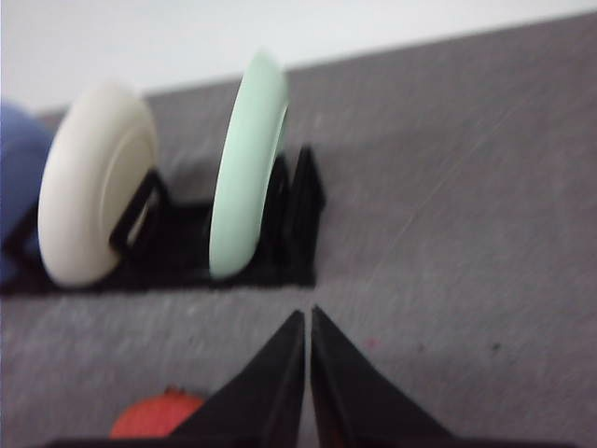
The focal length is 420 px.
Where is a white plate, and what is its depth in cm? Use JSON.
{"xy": [104, 147], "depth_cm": 34.0}
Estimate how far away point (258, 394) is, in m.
0.079
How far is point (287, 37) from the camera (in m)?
0.690
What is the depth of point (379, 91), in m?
0.588
